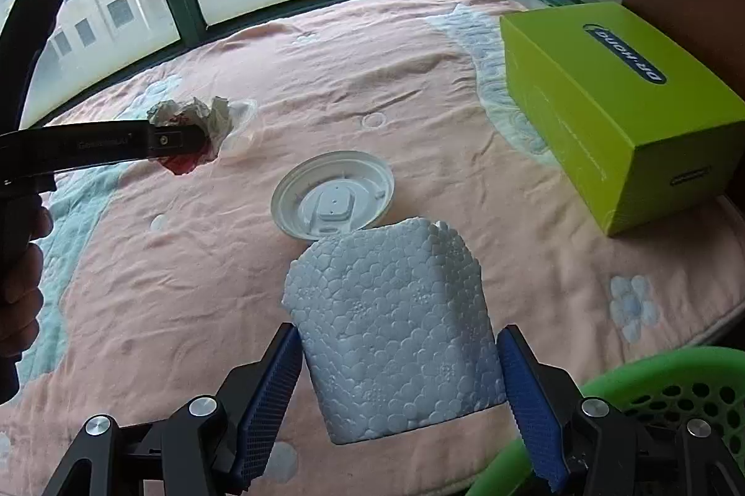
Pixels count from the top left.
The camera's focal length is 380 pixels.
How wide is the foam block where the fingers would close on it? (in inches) 2.3
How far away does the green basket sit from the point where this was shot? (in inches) 6.4
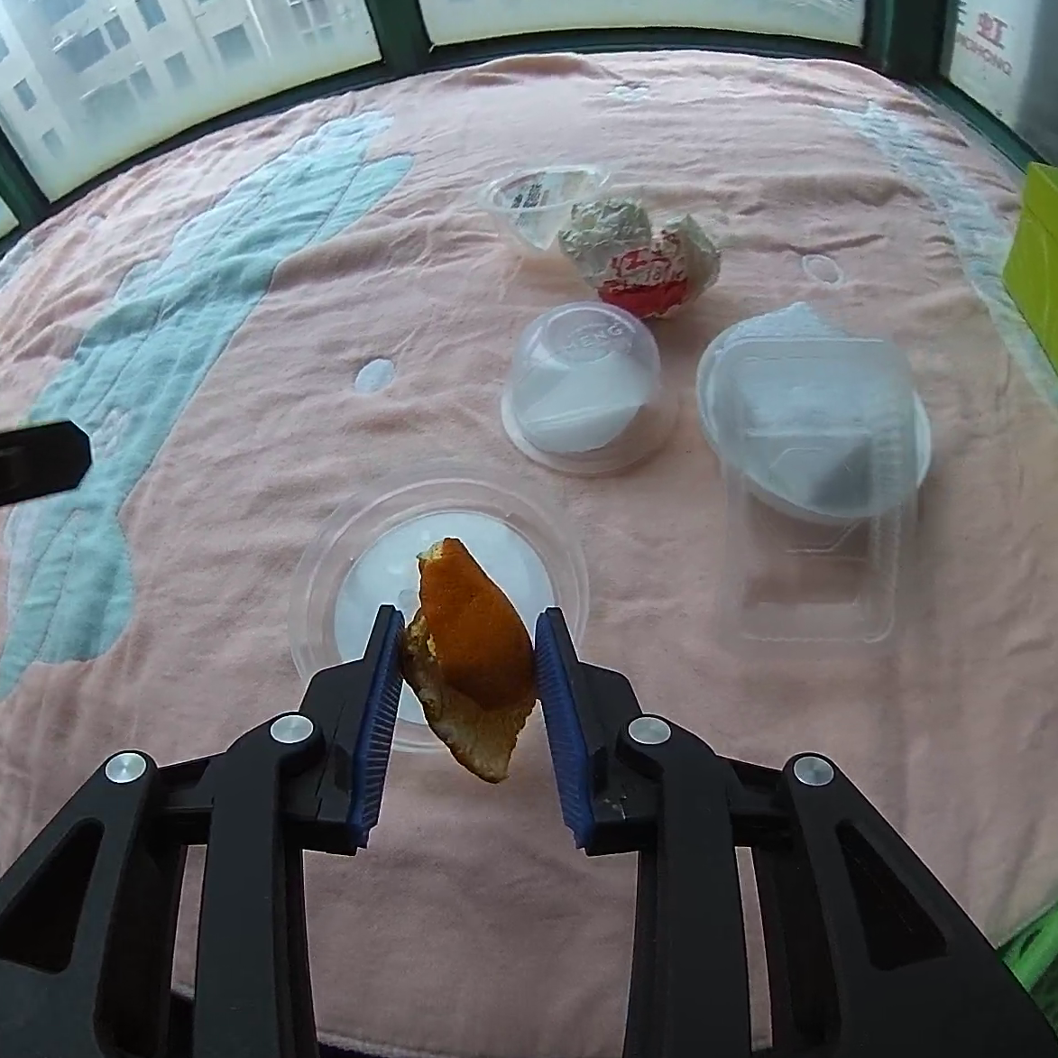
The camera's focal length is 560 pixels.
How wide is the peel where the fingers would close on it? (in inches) 1.1
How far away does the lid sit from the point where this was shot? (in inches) 7.7
